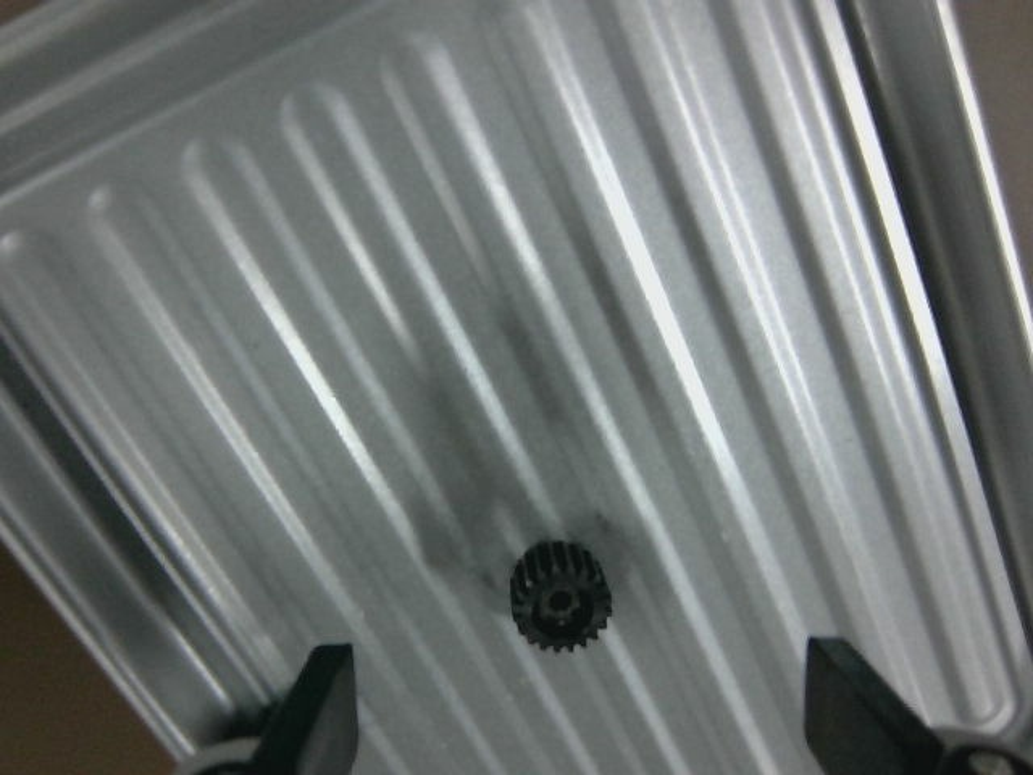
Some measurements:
required jaw opening for the small black bearing gear: 22 millimeters.
camera depth of the silver tray: 152 millimeters.
the small black bearing gear depth value: 166 millimeters.
